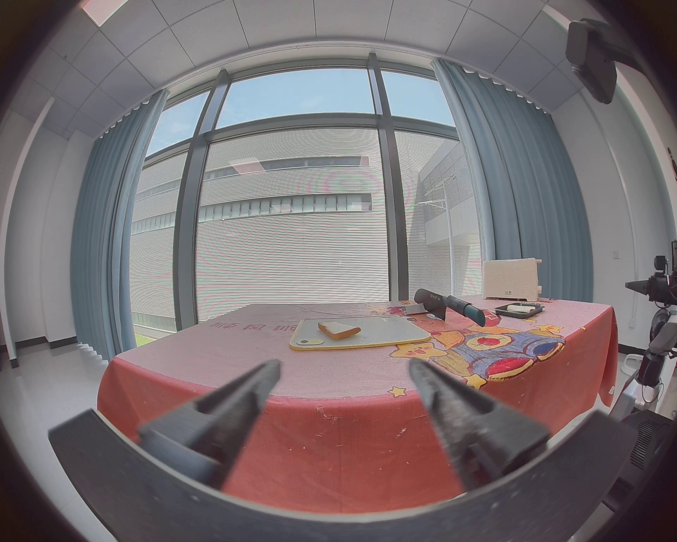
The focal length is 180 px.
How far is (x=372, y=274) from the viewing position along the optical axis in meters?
1.14

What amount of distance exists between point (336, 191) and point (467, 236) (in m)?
0.94

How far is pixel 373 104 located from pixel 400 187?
30.83 inches

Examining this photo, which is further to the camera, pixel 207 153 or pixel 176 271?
pixel 207 153

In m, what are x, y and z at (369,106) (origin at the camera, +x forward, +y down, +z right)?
(1.111, -1.262, 0.238)

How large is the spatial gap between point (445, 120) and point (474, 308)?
1647 millimetres

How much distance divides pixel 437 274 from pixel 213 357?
1205 millimetres

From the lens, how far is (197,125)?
1.03 m

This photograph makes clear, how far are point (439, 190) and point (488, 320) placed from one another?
1.05m

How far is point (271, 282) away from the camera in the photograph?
1150 mm

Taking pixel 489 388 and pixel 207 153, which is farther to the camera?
pixel 207 153

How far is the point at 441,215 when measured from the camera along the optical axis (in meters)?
1.10

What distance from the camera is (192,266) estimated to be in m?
1.14

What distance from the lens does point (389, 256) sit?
44.34 inches

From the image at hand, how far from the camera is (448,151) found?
1105mm

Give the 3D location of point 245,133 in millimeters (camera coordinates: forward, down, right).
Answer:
(1132, -1065, -718)

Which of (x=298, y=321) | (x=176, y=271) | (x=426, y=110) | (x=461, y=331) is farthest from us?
(x=426, y=110)

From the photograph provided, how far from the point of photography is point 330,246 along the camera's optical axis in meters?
1.15

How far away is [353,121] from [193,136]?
4.176 ft

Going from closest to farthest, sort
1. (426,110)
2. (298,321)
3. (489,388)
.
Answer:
(489,388), (298,321), (426,110)

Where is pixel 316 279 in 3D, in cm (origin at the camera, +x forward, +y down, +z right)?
(115.0, 5.0, -13.4)

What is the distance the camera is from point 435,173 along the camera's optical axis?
1.10 meters

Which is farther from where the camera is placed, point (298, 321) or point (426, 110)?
point (426, 110)
